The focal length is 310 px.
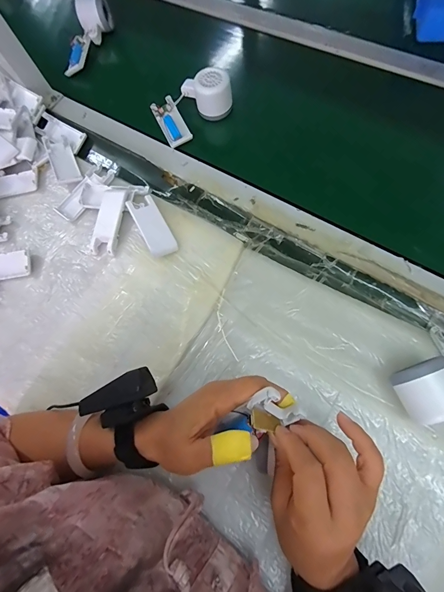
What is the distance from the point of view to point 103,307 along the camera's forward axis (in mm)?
420

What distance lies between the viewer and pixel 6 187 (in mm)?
511

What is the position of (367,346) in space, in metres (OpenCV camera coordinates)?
(0.173, 0.060, 0.369)

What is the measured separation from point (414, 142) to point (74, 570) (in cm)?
70.0

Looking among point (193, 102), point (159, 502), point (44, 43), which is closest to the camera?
point (159, 502)

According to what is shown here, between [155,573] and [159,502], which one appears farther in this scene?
[159,502]

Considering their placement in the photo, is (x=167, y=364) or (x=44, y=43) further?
(x=44, y=43)

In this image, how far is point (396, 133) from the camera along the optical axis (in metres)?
0.54

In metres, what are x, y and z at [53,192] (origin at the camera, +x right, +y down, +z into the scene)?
(-0.266, -0.163, 0.489)

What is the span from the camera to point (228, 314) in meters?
0.41

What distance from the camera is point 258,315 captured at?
1.320 ft

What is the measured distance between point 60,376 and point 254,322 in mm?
257

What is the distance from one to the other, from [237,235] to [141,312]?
6.64 inches

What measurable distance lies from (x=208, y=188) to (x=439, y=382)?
379 millimetres

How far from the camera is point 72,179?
0.49m

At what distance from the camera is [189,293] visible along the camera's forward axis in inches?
16.27

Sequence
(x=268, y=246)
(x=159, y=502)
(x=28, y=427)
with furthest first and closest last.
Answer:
(x=268, y=246) > (x=28, y=427) > (x=159, y=502)

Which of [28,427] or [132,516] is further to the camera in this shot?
[28,427]

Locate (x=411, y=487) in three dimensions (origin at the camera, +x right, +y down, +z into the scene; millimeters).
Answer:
(195, 198, 320)

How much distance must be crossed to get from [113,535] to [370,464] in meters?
0.20

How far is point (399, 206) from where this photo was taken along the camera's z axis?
1.808 ft

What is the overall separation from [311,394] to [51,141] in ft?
1.83

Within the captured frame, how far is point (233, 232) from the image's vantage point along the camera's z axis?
1.446 feet
